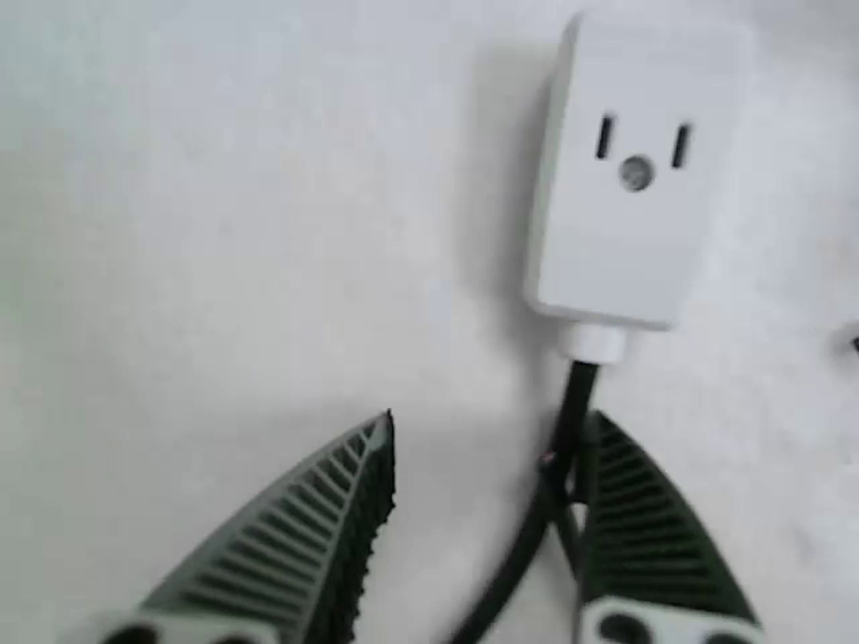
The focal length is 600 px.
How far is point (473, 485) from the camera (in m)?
0.139
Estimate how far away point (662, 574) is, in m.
0.085
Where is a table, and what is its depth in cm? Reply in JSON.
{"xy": [203, 203], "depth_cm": 14.1}
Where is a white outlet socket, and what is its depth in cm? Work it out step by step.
Location: (638, 175)
Edges: (543, 154), (719, 182)
Size in the image = √((719 − 543)² + (182 − 154)²) = 178 px
True size ≈ 3.2 cm
Depth = focal length × true size ÷ size in the image = 600 × 3.2 ÷ 178 = 10.8 cm
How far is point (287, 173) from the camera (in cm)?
13.7
